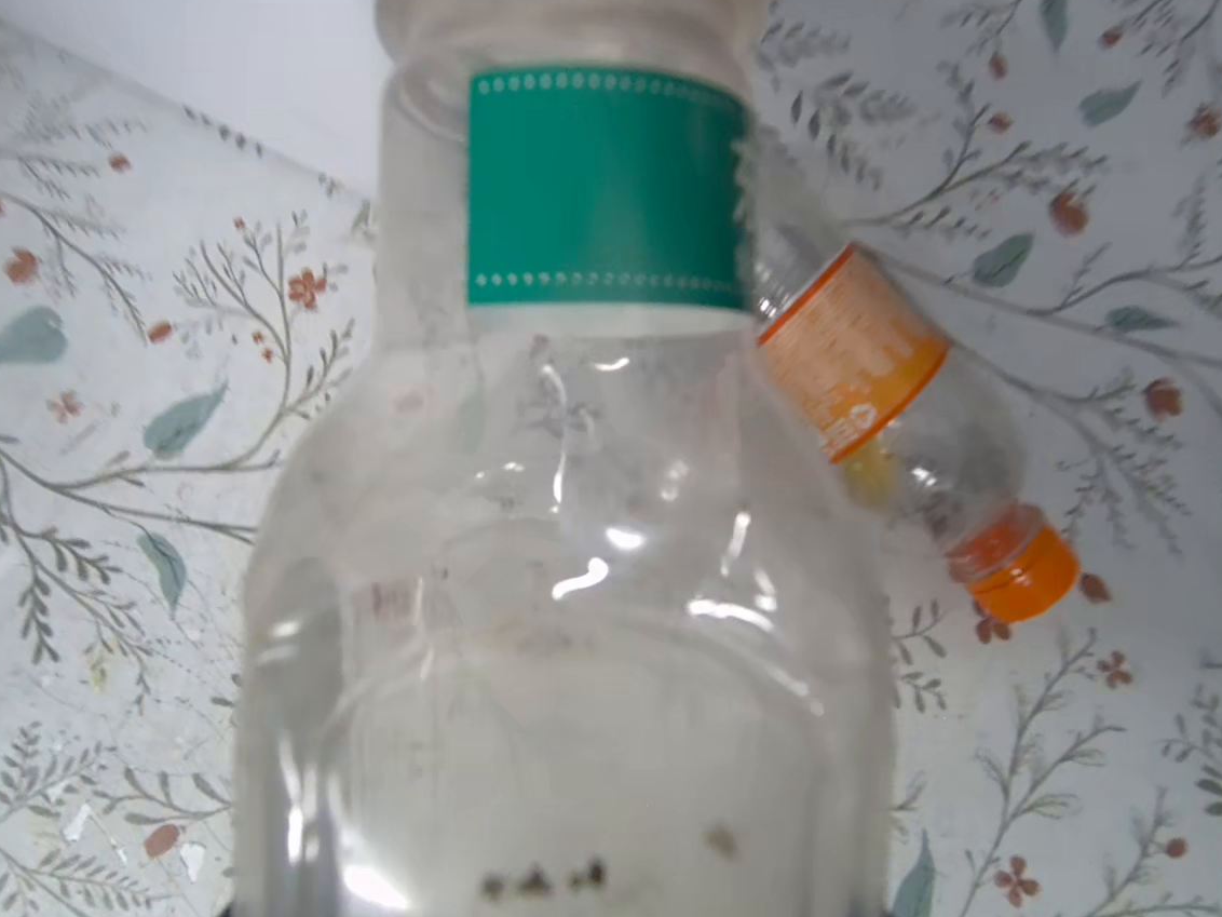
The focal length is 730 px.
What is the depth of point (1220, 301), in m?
0.280
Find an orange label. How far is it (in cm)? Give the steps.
Pixel: (857, 351)
Edge pixels: (796, 301), (900, 410)
Size in pixels = √((900 − 796)² + (410 − 301)²) = 151 px
Physical size ≈ 4.0 cm
Distance from the camera = focal length × physical size / size in pixels = 730 × 4.0 / 151 = 19.3 cm
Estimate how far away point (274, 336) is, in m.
0.252
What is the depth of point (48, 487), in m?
0.239
